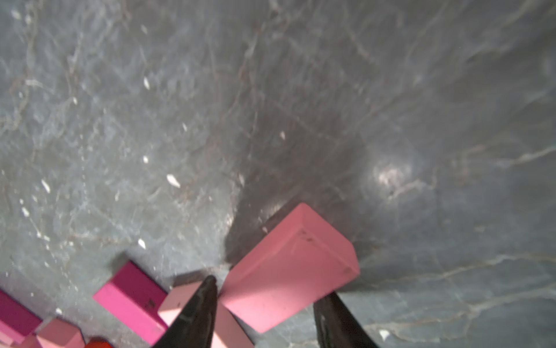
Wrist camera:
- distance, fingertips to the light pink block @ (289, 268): 0.027 metres.
